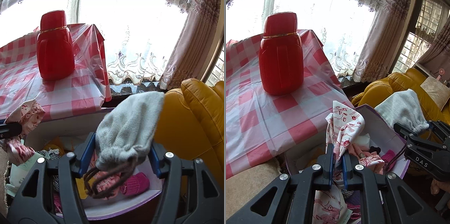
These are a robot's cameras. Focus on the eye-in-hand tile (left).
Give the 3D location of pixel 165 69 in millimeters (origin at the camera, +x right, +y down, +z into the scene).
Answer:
(596, -479, 1016)

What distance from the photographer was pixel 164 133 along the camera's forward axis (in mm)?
488

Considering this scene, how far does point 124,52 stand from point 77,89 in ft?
2.299

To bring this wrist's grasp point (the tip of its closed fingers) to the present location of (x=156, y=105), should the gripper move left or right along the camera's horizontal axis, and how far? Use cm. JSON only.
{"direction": "right", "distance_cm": 3.0}

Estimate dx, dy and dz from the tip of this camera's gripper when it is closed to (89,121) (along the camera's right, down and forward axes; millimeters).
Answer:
(-77, -3, 169)

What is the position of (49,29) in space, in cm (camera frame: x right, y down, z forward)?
(-18.3, -22.6, 18.8)

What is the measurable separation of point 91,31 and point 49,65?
0.698 ft

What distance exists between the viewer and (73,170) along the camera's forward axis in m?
0.066

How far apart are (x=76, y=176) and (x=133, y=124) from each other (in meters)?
0.064

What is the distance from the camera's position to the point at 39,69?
10.45 inches

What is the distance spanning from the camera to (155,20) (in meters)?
0.553

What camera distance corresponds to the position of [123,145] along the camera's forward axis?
8.9 cm

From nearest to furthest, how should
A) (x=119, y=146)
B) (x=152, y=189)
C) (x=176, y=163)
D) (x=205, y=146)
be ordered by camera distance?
(x=176, y=163), (x=119, y=146), (x=152, y=189), (x=205, y=146)

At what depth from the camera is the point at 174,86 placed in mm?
1066

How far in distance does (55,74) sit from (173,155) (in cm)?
34.3

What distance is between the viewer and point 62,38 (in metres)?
0.222

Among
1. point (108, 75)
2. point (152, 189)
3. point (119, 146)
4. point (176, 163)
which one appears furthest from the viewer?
point (108, 75)

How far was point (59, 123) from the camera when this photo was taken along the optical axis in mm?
267

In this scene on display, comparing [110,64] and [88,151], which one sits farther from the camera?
[110,64]

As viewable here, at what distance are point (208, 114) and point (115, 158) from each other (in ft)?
1.241

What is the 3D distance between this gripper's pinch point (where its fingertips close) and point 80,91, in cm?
19.4

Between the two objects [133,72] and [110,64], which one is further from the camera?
[133,72]

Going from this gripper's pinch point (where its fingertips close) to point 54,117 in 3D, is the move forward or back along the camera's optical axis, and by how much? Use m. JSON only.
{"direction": "forward", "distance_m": 0.095}

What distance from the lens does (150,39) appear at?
2.300ft

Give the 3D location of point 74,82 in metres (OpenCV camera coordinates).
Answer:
(-0.114, -0.090, 0.301)

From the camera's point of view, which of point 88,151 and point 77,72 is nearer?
point 88,151

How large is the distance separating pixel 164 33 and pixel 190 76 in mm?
559
